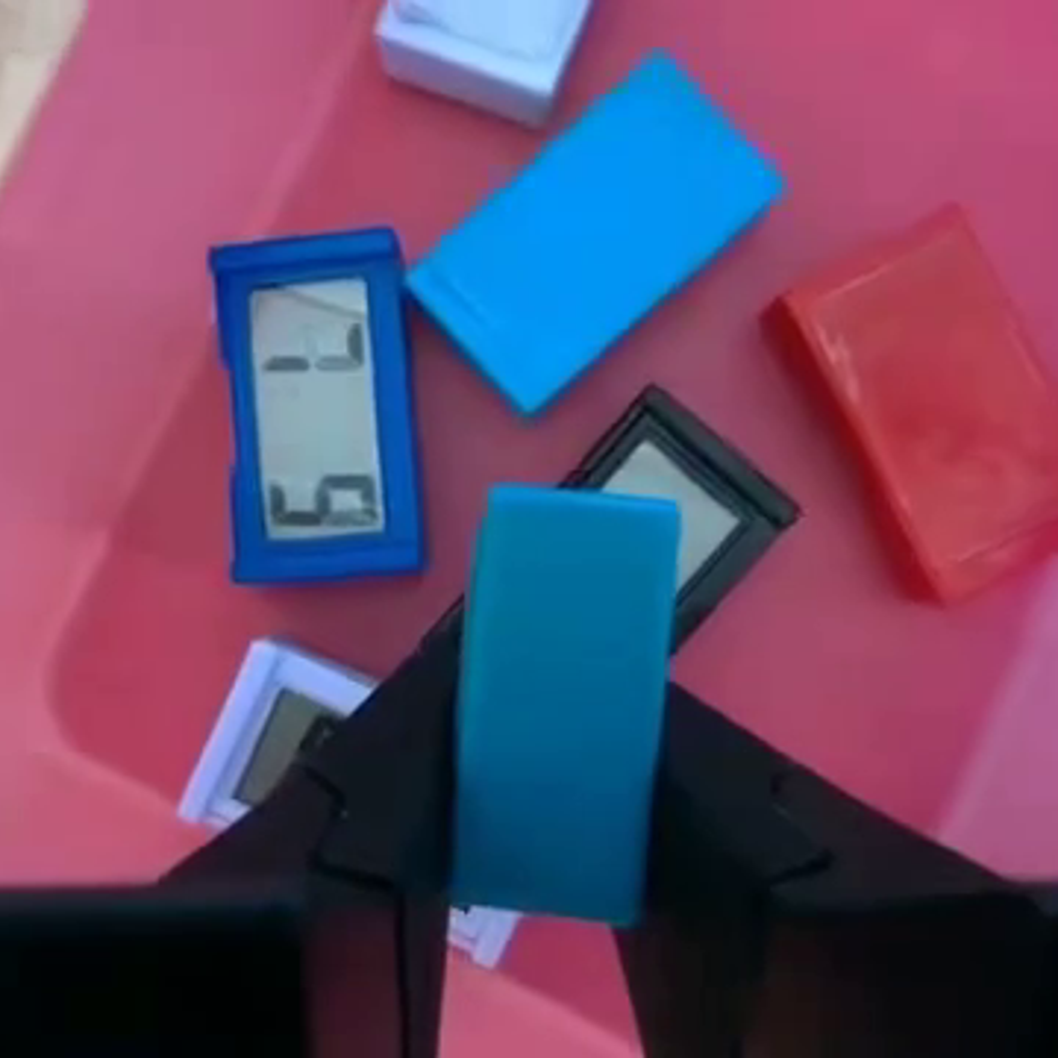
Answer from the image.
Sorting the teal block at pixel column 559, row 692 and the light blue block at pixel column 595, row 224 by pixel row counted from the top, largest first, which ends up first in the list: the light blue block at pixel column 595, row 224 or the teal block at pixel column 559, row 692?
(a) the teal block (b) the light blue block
(a) the teal block
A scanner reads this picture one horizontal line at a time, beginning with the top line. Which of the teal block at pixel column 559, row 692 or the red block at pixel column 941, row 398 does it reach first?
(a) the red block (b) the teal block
(a) the red block
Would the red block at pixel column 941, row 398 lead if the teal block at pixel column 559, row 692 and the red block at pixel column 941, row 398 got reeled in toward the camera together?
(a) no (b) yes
(a) no
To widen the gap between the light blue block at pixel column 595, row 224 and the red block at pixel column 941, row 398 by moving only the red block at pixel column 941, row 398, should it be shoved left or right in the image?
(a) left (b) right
(b) right
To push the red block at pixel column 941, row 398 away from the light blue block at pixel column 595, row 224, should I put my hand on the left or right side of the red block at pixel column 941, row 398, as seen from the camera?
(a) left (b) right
(a) left
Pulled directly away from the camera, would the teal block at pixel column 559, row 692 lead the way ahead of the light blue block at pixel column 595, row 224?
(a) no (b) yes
(a) no
